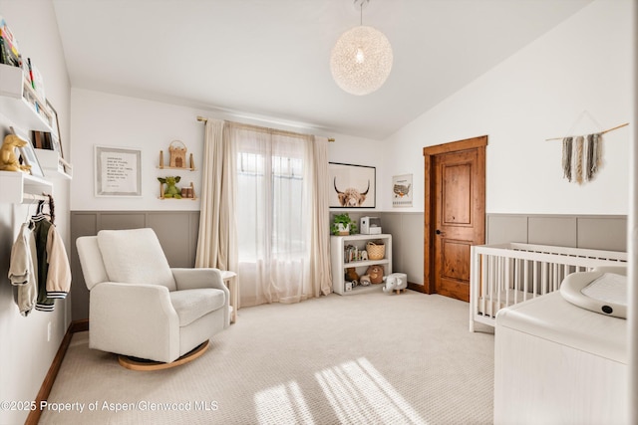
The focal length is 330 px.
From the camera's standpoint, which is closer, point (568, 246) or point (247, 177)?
point (568, 246)

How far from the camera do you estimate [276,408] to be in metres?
1.91

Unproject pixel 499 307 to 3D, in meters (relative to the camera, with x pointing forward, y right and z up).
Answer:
(2.92, 1.61, -0.84)

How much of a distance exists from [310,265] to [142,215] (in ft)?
6.71

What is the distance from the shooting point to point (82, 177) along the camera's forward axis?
10.1ft

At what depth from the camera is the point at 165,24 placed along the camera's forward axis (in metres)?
2.52

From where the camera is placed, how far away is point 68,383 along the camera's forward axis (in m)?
2.14

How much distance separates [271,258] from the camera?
4020 mm

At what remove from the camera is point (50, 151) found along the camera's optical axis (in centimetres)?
171

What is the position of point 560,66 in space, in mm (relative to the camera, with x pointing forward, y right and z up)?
(3121, 2292, 1389)

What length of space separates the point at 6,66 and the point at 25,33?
824 mm

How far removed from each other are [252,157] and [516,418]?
3.44 metres

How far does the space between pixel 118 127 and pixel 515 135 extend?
13.4 feet

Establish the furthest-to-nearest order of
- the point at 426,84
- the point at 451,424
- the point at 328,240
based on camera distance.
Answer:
the point at 328,240
the point at 426,84
the point at 451,424

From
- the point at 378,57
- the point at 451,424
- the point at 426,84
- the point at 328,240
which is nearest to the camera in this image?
the point at 451,424

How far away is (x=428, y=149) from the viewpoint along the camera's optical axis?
443 centimetres

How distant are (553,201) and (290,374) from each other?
293 cm

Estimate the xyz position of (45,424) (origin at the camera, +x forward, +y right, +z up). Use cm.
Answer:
(176, -146, -113)

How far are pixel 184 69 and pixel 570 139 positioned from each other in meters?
3.60

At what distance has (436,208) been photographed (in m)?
4.49

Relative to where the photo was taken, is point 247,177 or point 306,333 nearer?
point 306,333

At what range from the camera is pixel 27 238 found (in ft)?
4.65

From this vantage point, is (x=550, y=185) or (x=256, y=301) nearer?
(x=550, y=185)
